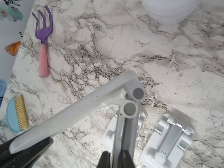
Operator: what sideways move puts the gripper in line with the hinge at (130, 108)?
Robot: Right by 0.012 meters.
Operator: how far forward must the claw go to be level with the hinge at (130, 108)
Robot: 0.011 meters.
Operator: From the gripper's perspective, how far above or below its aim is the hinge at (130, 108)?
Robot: Up by 0.034 meters.
